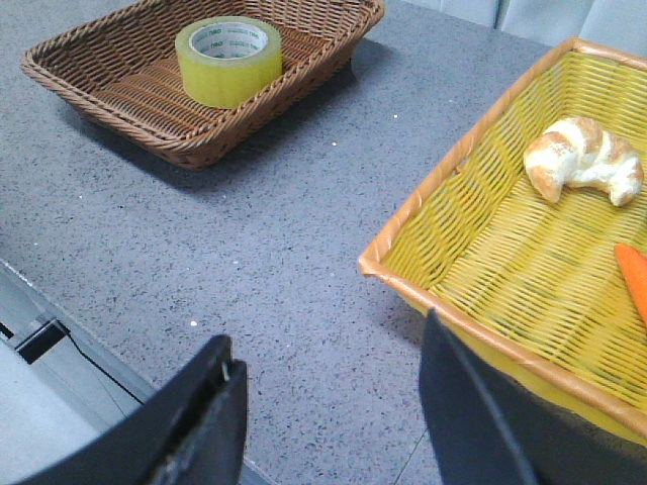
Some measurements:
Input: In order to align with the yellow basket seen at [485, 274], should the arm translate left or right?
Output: right
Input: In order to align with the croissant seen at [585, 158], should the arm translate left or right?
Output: right
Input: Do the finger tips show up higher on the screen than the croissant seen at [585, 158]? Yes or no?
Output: no
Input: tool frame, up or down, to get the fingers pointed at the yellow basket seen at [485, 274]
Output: down
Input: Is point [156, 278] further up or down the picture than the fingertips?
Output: up
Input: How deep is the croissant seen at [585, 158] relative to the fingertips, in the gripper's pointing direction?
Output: about 328 mm
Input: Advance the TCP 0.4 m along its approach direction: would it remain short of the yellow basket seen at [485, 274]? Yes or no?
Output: no
